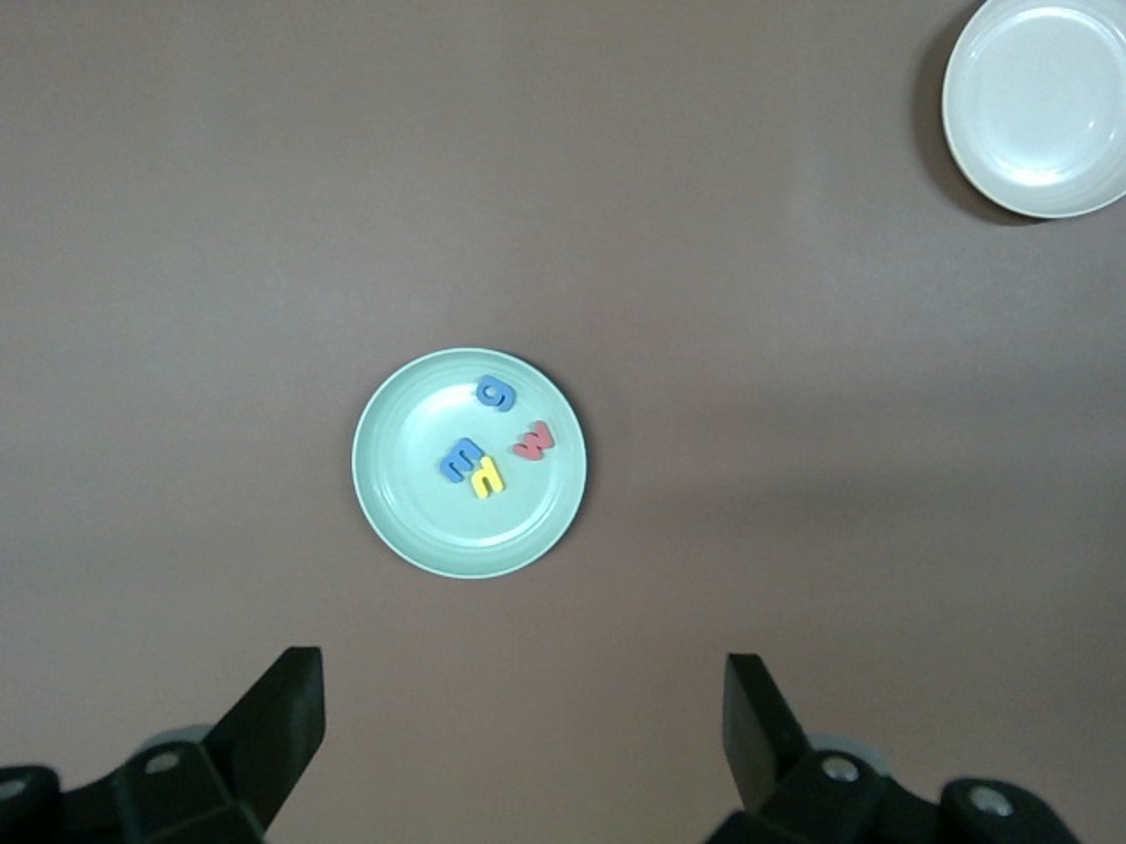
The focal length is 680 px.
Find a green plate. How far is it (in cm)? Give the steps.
Location: (396, 510)
Edge pixels: (352, 464), (588, 464)
Span in pixels = 588 - 352 = 236 px
True span: about 20.1 cm
Distance from the camera = focal length * true span / span in pixels = 680 * 20.1 / 236 = 57.9 cm
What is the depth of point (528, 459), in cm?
60.1
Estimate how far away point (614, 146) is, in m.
0.580
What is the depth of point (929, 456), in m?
0.613
